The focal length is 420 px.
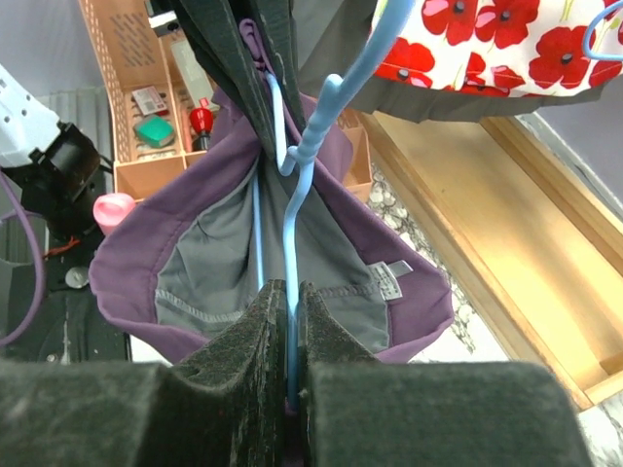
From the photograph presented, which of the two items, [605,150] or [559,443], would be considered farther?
[605,150]

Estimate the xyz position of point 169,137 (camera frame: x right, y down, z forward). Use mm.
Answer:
(-216, -146, 641)

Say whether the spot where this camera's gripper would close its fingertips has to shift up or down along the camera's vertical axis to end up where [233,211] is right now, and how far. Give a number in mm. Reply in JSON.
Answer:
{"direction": "up", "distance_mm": 33}

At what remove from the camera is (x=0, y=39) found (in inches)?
24.26

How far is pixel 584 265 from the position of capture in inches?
22.74

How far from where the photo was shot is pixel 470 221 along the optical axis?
606mm

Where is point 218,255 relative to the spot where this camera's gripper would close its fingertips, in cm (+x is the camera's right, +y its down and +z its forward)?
(-4.8, -0.7, 9.6)

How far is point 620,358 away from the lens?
1.531 feet

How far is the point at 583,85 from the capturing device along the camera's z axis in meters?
0.428

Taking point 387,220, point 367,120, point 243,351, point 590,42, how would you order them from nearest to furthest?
point 243,351 → point 590,42 → point 387,220 → point 367,120

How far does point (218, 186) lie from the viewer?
0.243 metres

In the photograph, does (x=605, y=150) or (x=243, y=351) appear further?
(x=605, y=150)

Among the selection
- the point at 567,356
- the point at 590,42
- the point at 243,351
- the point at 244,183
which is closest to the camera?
the point at 243,351

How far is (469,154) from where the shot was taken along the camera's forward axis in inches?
27.09

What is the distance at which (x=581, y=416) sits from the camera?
0.464 metres

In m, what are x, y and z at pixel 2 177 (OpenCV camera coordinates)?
(-0.325, -0.059, 0.437)

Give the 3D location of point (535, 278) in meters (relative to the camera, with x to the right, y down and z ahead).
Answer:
(0.298, 0.060, 0.559)

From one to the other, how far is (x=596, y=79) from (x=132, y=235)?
1.551 feet

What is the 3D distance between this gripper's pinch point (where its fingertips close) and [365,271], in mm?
92

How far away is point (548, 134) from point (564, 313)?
37.2 centimetres

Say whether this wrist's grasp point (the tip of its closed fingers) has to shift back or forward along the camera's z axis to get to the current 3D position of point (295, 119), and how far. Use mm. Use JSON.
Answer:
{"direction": "forward", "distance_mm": 54}

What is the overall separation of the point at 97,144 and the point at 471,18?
21.58 inches

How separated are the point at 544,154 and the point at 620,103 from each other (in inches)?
5.22

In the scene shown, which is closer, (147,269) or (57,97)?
(147,269)

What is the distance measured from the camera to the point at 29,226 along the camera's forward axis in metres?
0.446

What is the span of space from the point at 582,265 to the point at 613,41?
29.0cm

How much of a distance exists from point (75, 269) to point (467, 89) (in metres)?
0.504
